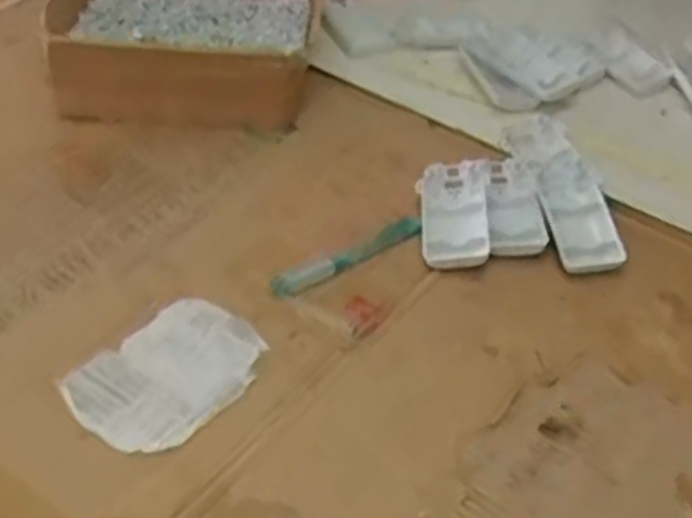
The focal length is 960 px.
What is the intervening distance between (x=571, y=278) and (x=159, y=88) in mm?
339

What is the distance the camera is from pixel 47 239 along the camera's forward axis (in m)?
0.64

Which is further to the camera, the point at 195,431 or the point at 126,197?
the point at 126,197

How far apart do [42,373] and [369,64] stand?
1.334 feet

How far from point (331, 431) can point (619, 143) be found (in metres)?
0.36

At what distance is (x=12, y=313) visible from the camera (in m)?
0.59

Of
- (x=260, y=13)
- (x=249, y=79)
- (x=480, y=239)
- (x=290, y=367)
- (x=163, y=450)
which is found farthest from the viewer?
(x=260, y=13)

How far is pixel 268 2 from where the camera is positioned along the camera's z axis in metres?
0.86

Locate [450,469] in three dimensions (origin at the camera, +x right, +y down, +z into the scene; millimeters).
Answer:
(59, 118, 535)

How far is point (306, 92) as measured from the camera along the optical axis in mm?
783

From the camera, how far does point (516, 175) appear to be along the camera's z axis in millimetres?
714

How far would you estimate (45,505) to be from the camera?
49.4cm

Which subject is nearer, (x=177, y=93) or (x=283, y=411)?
(x=283, y=411)

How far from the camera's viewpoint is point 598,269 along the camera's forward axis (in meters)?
0.65

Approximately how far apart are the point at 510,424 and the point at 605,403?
0.06 metres

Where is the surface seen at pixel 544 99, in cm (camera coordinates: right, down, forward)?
(16.0, -12.9, 77.3)

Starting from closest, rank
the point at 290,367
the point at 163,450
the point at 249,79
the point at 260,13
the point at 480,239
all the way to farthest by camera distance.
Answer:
the point at 163,450
the point at 290,367
the point at 480,239
the point at 249,79
the point at 260,13

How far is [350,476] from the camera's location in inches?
20.53

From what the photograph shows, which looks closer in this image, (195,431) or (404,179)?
(195,431)

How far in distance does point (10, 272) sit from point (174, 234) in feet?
0.36

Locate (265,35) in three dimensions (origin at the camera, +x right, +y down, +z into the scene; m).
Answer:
(-0.068, -0.190, 0.815)

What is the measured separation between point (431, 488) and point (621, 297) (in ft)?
0.67

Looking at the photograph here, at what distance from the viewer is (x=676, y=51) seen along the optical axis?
32.97 inches
